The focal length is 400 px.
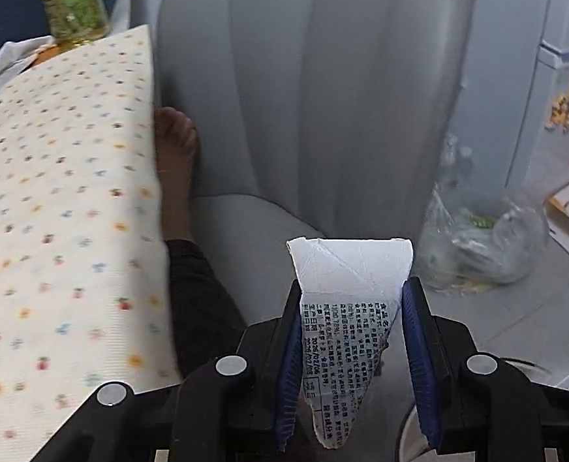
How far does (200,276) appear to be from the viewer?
473 mm

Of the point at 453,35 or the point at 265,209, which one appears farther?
the point at 265,209

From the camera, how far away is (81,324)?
182 millimetres

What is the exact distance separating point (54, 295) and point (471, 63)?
0.995m

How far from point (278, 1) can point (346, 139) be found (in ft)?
0.669

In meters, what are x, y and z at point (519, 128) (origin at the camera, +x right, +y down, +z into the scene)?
(0.546, -0.234, 0.801)

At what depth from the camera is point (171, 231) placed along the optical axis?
0.518m

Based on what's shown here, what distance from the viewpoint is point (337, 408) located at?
0.110 metres

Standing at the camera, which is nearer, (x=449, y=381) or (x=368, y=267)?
(x=449, y=381)

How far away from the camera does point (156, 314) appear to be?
0.209 meters

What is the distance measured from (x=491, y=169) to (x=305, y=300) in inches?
39.92

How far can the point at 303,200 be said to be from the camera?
58.7 cm

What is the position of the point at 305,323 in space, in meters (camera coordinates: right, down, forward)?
(0.005, 0.026, 0.112)

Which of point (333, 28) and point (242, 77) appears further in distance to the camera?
point (242, 77)

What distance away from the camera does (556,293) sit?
2.871ft

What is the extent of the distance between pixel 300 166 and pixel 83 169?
13.38 inches

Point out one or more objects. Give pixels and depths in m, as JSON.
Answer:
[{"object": "torn white wrapper", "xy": [346, 306], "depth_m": 0.114}, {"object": "grey chair", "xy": [322, 51], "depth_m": 0.430}]

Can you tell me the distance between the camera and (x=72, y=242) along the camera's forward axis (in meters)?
0.220
